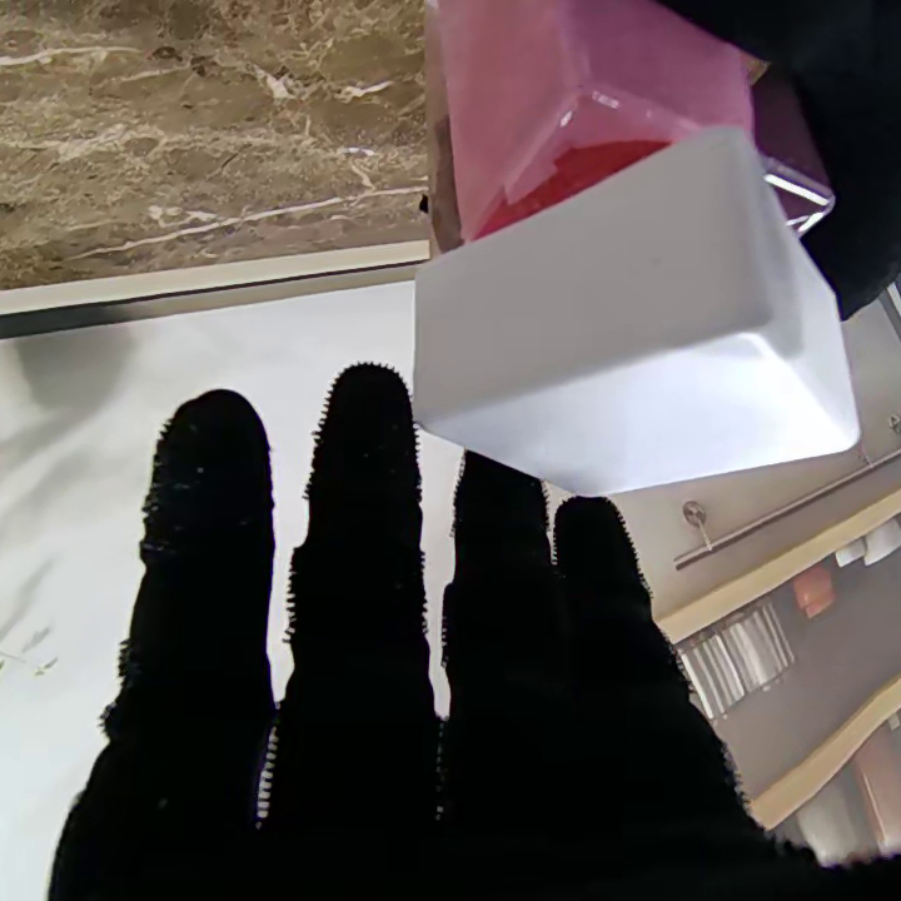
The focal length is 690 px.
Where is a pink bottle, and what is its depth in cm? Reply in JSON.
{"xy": [590, 79], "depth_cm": 10.2}
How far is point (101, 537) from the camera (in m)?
0.53
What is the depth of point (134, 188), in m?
0.40
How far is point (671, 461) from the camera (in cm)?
11.2
